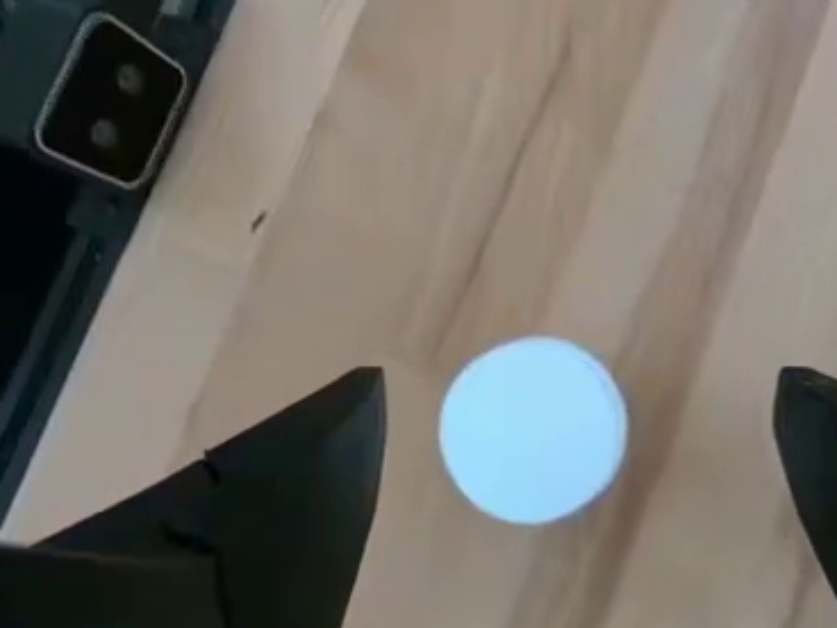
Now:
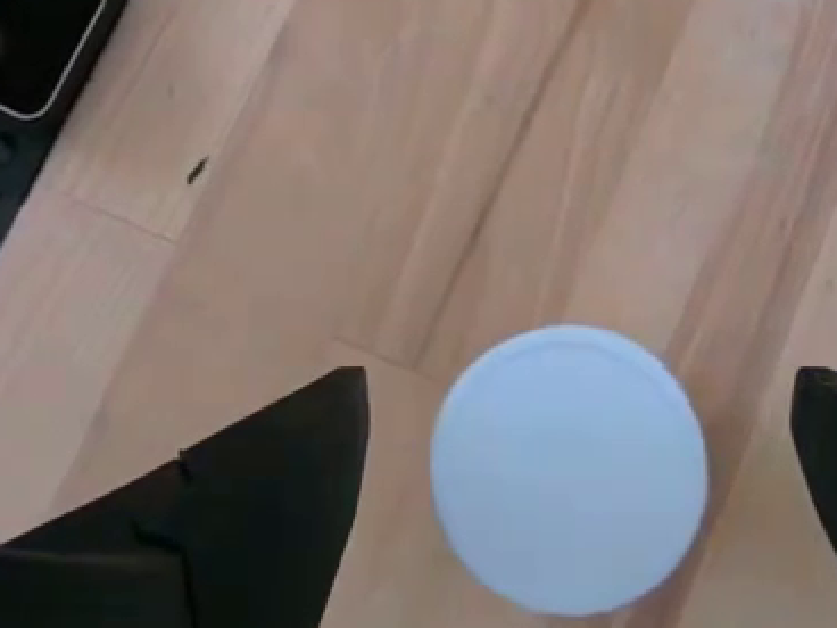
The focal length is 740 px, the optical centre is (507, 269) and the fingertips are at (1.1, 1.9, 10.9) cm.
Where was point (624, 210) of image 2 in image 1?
[586, 243]
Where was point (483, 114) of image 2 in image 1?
[478, 171]
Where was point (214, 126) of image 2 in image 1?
[270, 186]
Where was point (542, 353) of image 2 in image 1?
[513, 361]
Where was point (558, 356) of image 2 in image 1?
[525, 363]
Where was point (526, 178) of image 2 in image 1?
[512, 220]
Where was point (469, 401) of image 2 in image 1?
[464, 395]
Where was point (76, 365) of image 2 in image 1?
[173, 372]
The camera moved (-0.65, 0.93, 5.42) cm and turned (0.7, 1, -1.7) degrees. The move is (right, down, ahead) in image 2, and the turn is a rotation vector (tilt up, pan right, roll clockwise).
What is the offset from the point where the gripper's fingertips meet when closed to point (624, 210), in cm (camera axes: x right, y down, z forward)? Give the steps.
Match in image 1: (586, 243)
Lens distortion: small
Corrected for the turn = (586, 243) rotated by (-0.7, -1, 1.7) degrees = (574, 254)
Parallax in x = 574 − 624 = -50 px
Pixels from centre = 574 − 507 = 67 px
Depth = (focal length × move right − pixels from centre × move ahead) / parallax = (740 × (-0.65) − 67 × 5.42) / (-50) = (-481 − 363.14) / (-50) = -844.14 / (-50) = 16.9 cm
Right of the camera = (x − centre x) × depth / focal length = (624 − 507) × 16.9 / 740 = 2.7 cm
Down from the camera = (y − centre y) × depth / focal length = (210 − 269) × 16.9 / 740 = -1.3 cm
Offset = (right, down, depth) − fingertips = (2.7, -1.3, 16.9) − (1.1, 1.9, 10.9) = (1.6, -3.2, 6.0) cm
Would closing now pinch that exact spot? no
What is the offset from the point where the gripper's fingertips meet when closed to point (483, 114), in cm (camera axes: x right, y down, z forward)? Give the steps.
Match in image 1: (478, 171)
Lens distortion: small
Corrected for the turn = (478, 171) rotated by (-0.7, -1, 1.7) degrees = (468, 179)
Parallax in y = 179 − 114 = 65 px
Pixels from centre = 179 − 269 = -90 px
Depth = (focal length × move down − pixels from centre × move ahead) / parallax = (740 × 0.93 − (-90) × 5.42) / 65 = (688.2 − (-487.8)) / 65 = 1176 / 65 = 18.1 cm
Right of the camera = (x − centre x) × depth / focal length = (483 − 507) × 18.1 / 740 = -0.6 cm
Down from the camera = (y − centre y) × depth / focal length = (114 − 269) × 18.1 / 740 = -3.8 cm
Offset = (right, down, depth) − fingertips = (-0.6, -3.8, 18.1) − (1.1, 1.9, 10.9) = (-1.7, -5.7, 7.2) cm
Would closing now pinch that exact spot? no
